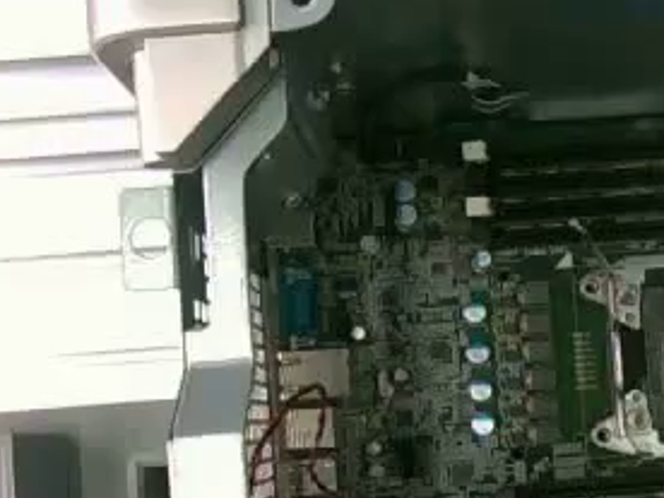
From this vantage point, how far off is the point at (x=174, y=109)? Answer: 0.224 m
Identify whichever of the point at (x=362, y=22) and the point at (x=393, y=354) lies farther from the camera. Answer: the point at (x=393, y=354)
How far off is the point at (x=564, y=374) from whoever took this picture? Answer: 0.346 m
